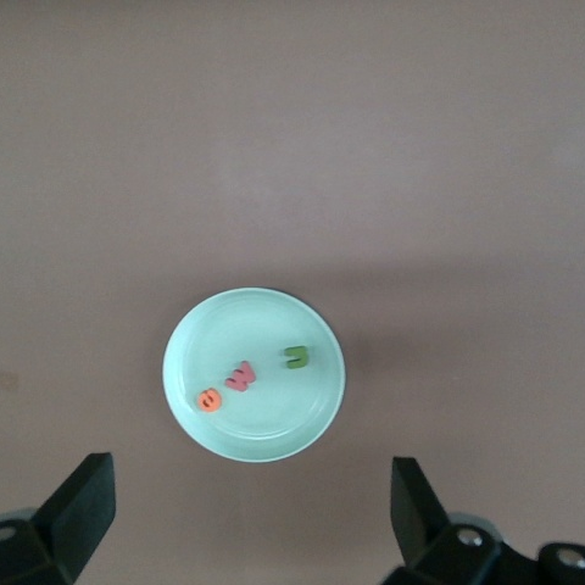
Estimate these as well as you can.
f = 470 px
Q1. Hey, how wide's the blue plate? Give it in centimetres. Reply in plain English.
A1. 19.8 cm wide.

